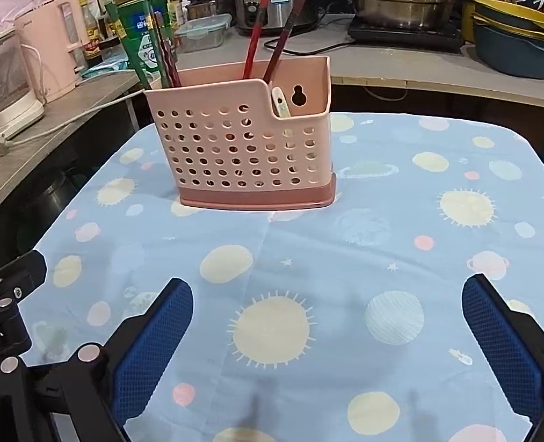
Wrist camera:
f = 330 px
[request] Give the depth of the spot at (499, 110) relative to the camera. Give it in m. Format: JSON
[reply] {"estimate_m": 0.565}
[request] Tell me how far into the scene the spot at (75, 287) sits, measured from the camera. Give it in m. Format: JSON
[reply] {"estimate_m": 0.325}
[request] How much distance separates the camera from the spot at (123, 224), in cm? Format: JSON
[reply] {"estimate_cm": 39.0}
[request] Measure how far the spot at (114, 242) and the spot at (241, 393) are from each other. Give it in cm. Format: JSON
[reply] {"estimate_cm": 24.0}
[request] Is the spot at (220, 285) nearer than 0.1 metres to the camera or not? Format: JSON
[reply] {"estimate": false}
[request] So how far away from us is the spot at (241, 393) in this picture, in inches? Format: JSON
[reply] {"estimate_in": 8.9}
